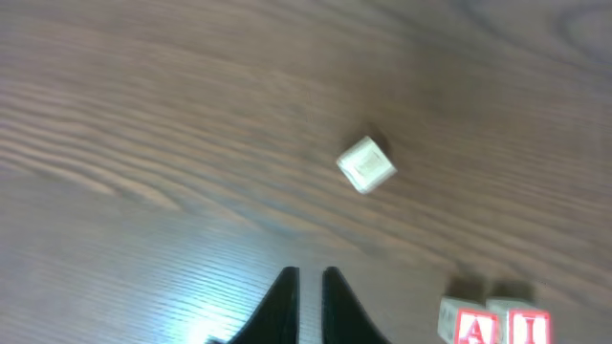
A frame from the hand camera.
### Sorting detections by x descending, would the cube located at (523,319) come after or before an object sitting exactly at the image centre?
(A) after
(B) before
(B) before

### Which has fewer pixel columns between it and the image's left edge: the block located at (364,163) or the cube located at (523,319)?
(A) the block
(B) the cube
(A) the block

